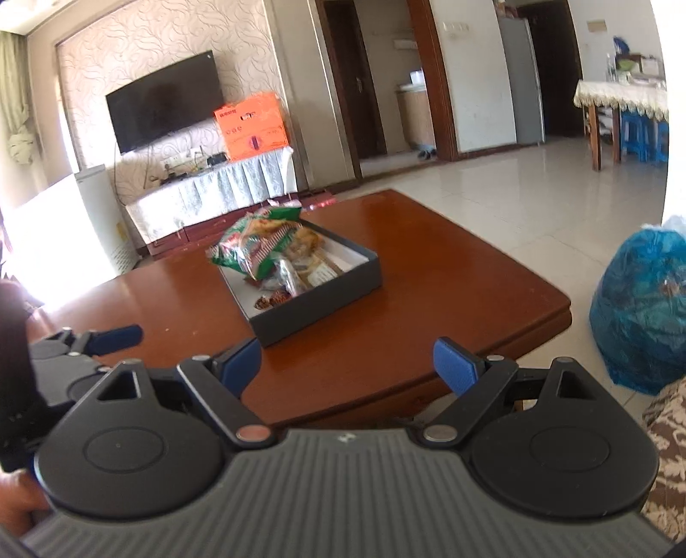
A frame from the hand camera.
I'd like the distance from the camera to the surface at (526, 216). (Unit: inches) about 60.1 in
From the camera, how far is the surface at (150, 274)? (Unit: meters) about 0.617 m
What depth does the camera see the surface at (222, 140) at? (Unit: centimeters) about 219.5 cm
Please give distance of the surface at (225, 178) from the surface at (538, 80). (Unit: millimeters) about 3373 mm
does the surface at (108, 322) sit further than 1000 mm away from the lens no
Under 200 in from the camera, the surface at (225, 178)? yes
